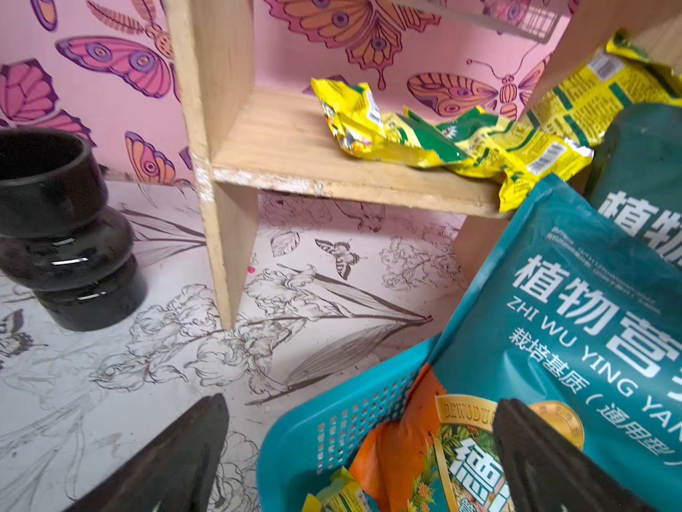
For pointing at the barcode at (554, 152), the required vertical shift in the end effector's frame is up.
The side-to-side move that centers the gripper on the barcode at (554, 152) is 7.2 in right.
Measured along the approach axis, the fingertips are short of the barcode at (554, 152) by 8.6 in.
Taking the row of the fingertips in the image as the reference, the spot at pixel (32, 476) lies below it.
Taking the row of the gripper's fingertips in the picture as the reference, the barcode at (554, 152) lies above it.
